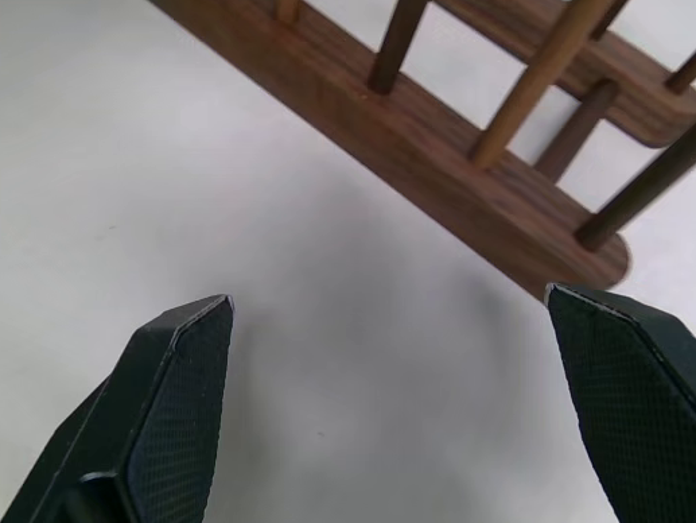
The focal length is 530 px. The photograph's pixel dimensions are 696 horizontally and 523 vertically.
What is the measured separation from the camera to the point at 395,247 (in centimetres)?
15.3

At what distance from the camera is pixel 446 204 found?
0.158 meters

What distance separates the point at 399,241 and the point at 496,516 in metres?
0.075

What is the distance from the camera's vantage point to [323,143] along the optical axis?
0.168 metres

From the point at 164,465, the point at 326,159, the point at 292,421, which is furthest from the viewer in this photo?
the point at 326,159

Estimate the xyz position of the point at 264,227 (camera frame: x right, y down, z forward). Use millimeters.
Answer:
(-23, -9, 143)

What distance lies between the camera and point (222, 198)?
0.475 ft

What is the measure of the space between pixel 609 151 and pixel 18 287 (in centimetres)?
20.3

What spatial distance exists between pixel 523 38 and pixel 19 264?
0.195 m

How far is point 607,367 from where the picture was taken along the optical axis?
80 millimetres

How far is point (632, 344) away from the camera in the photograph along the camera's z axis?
7.4cm

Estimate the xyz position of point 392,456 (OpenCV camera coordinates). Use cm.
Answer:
(1.0, 4.4, 11.9)

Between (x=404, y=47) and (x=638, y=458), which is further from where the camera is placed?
(x=404, y=47)

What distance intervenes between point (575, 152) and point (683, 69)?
6.1 centimetres

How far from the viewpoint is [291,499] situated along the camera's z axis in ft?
0.355

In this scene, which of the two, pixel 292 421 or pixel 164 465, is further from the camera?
pixel 292 421

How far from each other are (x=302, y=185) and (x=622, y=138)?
139 millimetres

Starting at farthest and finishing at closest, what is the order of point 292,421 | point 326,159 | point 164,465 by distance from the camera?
1. point 326,159
2. point 292,421
3. point 164,465

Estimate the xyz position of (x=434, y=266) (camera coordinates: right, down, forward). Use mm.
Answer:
(25, 1, 153)

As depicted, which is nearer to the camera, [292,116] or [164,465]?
[164,465]

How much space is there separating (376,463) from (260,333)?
40mm

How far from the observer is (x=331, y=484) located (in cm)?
11.2

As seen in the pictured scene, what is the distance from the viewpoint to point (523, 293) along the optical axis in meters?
0.156
